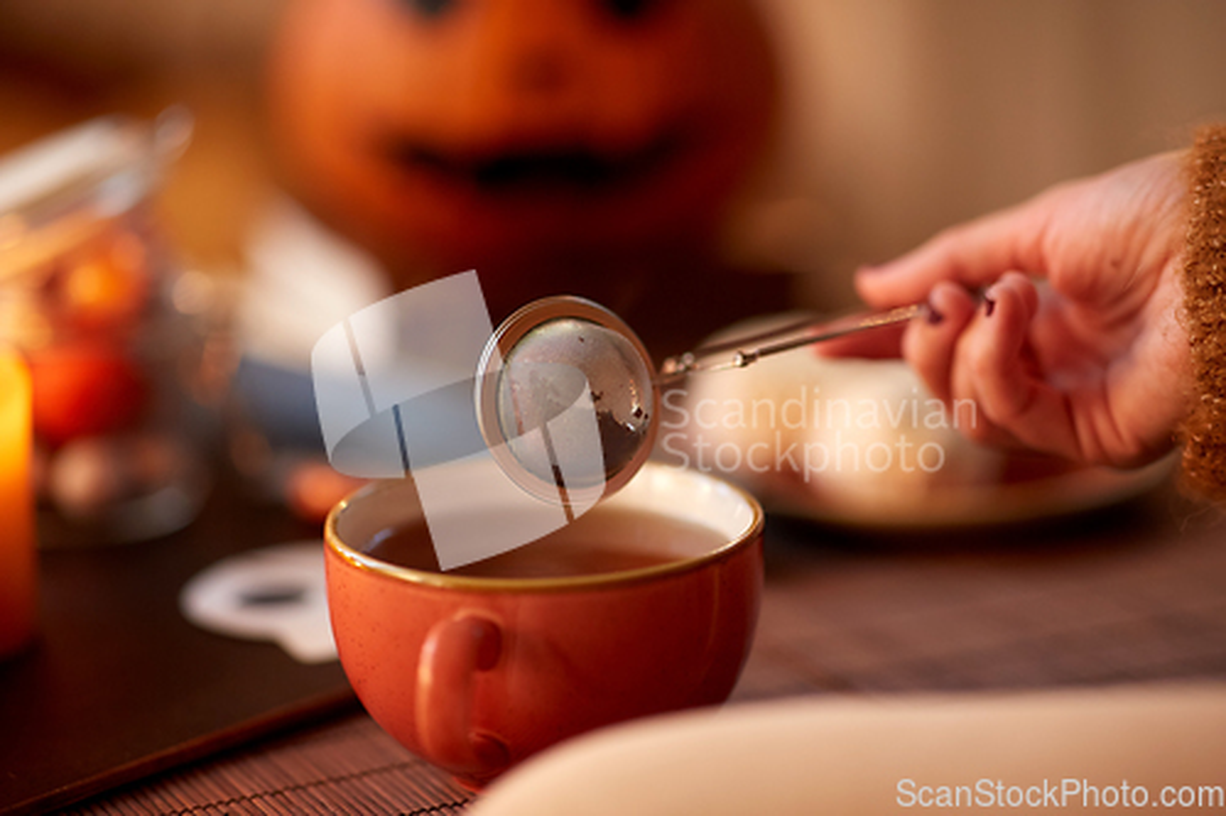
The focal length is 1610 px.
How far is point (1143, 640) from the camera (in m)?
0.484
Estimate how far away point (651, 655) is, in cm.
37.3
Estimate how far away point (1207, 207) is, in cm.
41.6
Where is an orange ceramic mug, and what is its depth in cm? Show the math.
Location: (543, 630)
Opposite edges: (342, 660), (758, 596)
Apparent span = sqrt((758 - 342)^2 + (660 - 596)^2) = 421 px
Actual span: about 9.8 cm
Depth = focal length * actual span / apparent span = 1610 * 9.8 / 421 = 37.5 cm
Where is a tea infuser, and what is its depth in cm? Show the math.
Location: (604, 385)
Opposite edges: (481, 425), (923, 307)
Apparent span = sqrt((923 - 481)^2 + (425 - 307)^2) = 457 px
Actual span: about 11.6 cm
Depth = focal length * actual span / apparent span = 1610 * 11.6 / 457 = 40.9 cm
